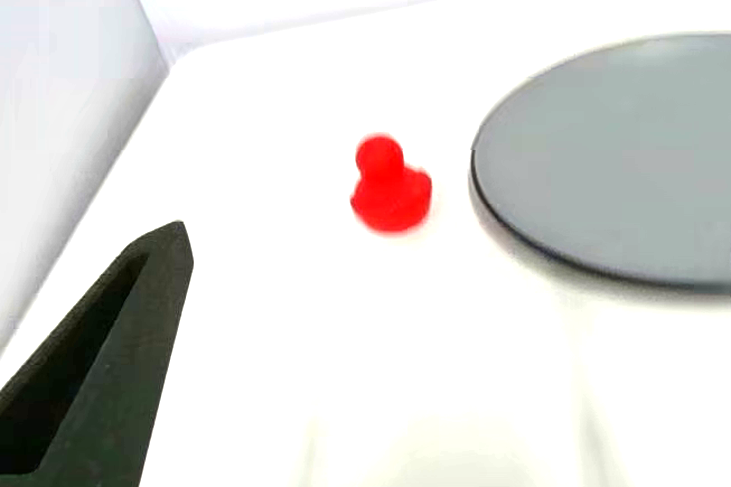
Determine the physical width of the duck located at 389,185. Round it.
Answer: 4 cm
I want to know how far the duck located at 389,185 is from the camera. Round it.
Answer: 38 cm
